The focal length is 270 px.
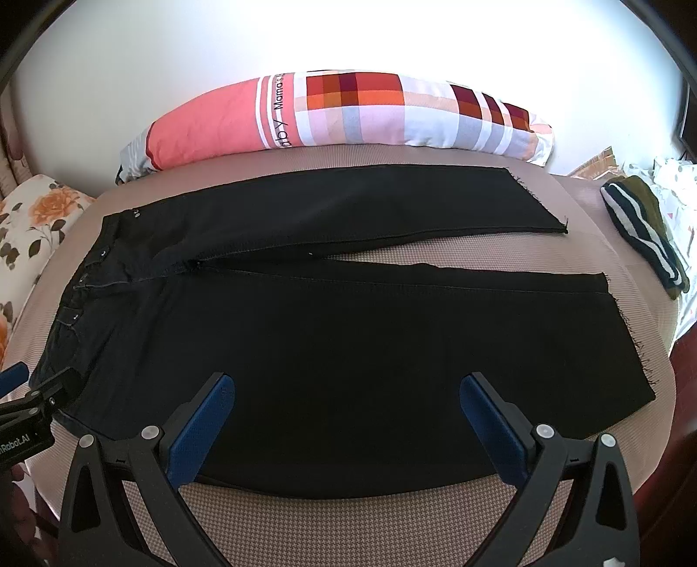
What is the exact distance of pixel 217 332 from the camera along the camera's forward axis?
21.6 centimetres

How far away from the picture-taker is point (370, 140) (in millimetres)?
449

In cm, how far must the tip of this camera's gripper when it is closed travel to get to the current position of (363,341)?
8.1

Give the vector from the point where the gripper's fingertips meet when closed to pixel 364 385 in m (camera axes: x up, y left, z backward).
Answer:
(-0.028, -0.011, -0.059)

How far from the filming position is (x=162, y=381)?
18.6cm

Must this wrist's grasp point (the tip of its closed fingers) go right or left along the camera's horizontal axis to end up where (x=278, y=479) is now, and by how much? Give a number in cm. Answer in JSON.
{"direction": "left", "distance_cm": 4.7}

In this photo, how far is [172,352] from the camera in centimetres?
20.3

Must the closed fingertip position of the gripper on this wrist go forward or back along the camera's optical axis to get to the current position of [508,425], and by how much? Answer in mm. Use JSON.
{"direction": "back", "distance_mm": 61}

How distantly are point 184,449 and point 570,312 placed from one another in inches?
13.08

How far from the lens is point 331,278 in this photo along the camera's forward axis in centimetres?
24.9

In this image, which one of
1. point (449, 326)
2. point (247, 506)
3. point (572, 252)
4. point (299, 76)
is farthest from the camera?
point (299, 76)

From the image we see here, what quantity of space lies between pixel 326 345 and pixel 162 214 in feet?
1.14

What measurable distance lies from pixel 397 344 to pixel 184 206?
1.207 feet

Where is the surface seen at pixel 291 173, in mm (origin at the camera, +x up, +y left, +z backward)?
(191, 87, -383)

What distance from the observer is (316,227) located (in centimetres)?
28.4

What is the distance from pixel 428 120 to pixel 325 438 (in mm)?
500

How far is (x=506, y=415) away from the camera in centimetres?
7.3

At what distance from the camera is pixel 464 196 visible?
33.8 cm

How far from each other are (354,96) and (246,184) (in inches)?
9.51

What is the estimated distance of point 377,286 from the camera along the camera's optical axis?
24.2 cm

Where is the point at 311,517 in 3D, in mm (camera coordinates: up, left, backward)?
(-144, 23, -130)

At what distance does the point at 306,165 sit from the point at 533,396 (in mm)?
443

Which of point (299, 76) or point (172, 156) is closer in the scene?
point (299, 76)

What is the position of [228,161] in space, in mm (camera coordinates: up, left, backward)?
(267, 235, -452)

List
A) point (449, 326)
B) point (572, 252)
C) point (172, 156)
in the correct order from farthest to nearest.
point (172, 156) → point (572, 252) → point (449, 326)

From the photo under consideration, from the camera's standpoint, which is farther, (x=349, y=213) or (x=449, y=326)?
(x=349, y=213)
